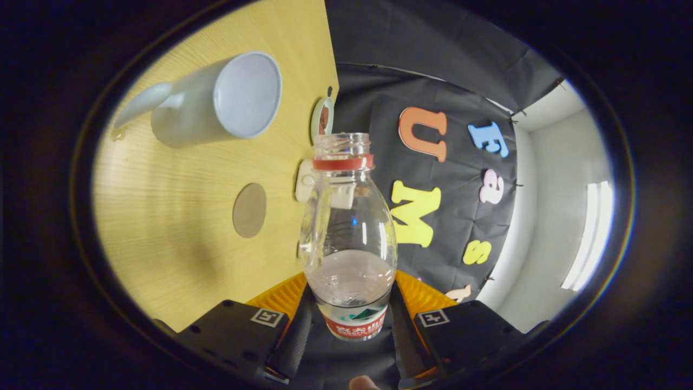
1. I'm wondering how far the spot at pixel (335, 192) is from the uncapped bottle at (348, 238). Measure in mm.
28
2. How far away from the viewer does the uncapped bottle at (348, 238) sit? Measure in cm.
8.8
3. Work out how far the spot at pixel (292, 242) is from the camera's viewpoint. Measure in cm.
51.4
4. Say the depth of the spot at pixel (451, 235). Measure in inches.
35.9
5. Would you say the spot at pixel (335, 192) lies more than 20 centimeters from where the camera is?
No
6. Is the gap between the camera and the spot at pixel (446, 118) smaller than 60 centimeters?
No
